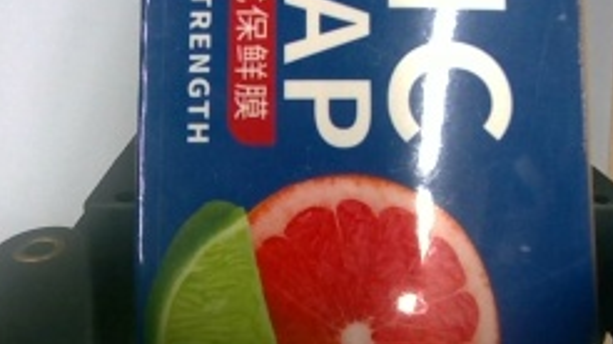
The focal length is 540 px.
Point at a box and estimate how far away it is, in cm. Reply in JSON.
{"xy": [365, 285], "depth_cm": 6.4}
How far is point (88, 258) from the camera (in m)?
0.074
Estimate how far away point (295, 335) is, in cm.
6.3
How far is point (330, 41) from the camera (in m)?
0.068
